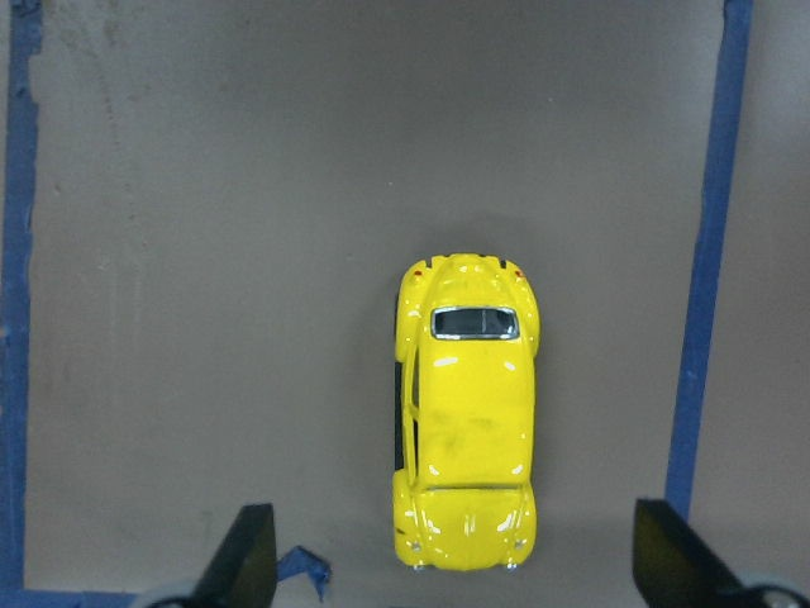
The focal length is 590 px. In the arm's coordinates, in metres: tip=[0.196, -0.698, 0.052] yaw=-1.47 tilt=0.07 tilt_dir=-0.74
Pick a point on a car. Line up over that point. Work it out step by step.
Car: pixel (468, 313)
Going straight down, the gripper lands at: (444, 492)
Gap right in the image ~ 0.009 m
Gap up in the image ~ 0.055 m
Image right, in the arm's axes = (cos(yaw), sin(yaw)) = (cos(-1.47), sin(-1.47)) = (0.101, -0.995)
Image up, in the arm's axes = (-sin(yaw), cos(yaw)) = (0.995, 0.101)
Move = gap right * image right + gap up * image up = 0.009 * (0.101, -0.995) + 0.055 * (0.995, 0.101) = (0.056, -0.003) m
Target = tip + move = (0.196, -0.698) + (0.056, -0.003) = (0.252, -0.701) m
Distance to move = sqrt(0.056**2 + (-0.003)**2) = 0.056 m
Lined up already (within 0.02 m)? 0.056 >= 0.02, so no
